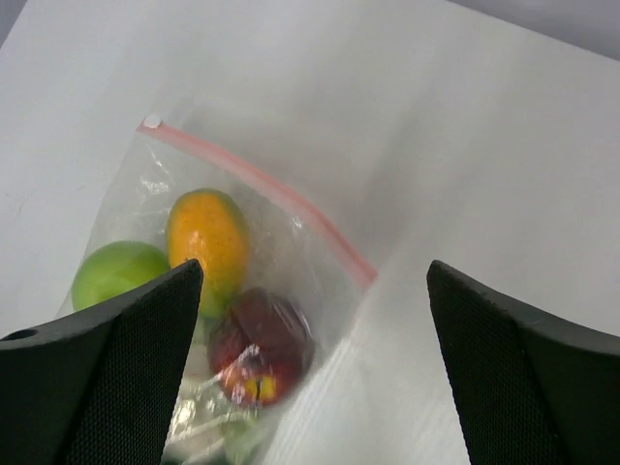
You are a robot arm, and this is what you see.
From the camera, pixel [300, 86] is more distant than pixel [215, 235] by 8.8 centimetres.
Between pixel [68, 350] and pixel [408, 445], the one that comes first in depth is pixel [68, 350].
Of pixel [151, 108] and pixel [561, 37], the one nearer the lens is pixel [561, 37].
In camera coordinates, pixel [509, 223] has a depth of 33.2 centimetres.
